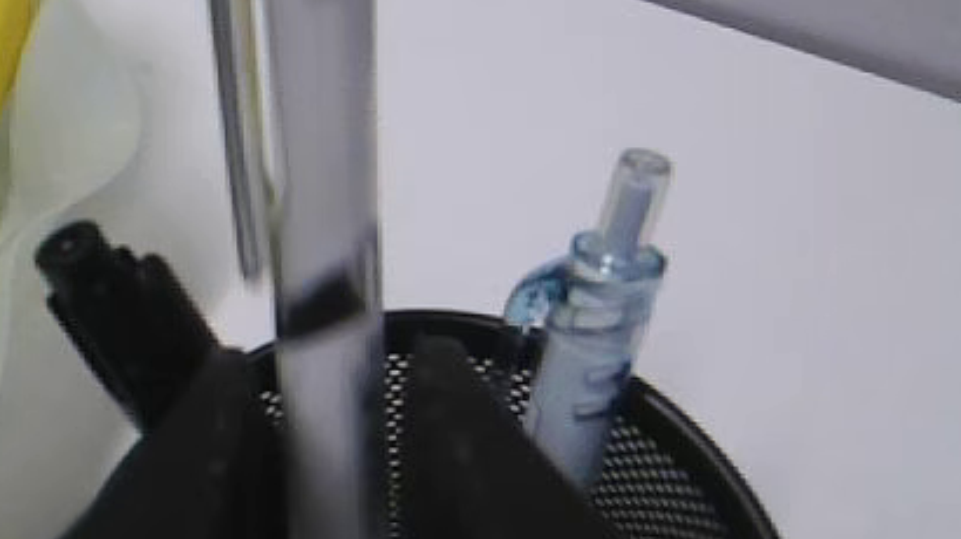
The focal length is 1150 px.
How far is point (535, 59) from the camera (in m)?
0.313
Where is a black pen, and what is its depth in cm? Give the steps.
Location: (118, 291)
Endpoints: (75, 349), (177, 279)
Apparent size = sqrt((177 - 75)**2 + (349 - 279)**2) = 124 px
Actual size ~ 1.4 cm
Depth = focal length * actual size / apparent size = 1150 * 1.4 / 124 = 13.0 cm
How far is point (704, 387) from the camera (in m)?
0.245
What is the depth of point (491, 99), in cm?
30.5
